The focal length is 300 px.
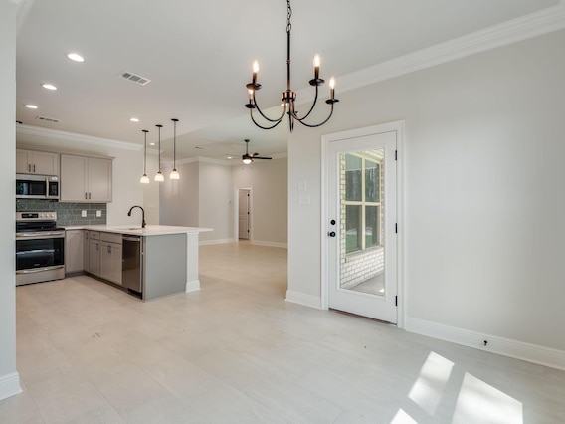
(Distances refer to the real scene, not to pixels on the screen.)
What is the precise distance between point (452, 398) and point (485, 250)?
128 cm

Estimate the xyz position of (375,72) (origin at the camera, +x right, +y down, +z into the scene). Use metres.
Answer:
(0.98, -1.47, 3.16)

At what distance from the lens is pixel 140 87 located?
12.1 feet

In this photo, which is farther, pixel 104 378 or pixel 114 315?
pixel 114 315

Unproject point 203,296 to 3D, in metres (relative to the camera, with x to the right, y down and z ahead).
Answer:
(-1.12, 1.20, 4.32)

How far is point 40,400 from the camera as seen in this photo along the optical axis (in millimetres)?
1972

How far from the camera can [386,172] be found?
10.4 ft

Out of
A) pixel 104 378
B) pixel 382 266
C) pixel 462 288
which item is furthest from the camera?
pixel 382 266

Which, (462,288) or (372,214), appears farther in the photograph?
(372,214)

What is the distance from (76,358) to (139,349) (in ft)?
1.56

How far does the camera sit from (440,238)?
2.85 metres

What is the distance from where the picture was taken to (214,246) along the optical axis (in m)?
9.70

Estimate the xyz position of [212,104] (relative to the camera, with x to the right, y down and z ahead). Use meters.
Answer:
(-0.98, -1.52, 4.27)

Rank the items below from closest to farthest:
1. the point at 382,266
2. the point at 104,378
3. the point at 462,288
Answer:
the point at 104,378 → the point at 462,288 → the point at 382,266

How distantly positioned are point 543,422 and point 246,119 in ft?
17.2

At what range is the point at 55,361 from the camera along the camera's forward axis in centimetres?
247

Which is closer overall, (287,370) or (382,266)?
(287,370)

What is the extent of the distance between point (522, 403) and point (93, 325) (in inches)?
149

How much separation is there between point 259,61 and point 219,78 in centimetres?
64

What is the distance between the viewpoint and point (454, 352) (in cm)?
257

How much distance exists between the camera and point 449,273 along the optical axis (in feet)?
9.18

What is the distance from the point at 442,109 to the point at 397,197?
0.91m

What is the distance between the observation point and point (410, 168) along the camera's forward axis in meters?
3.02
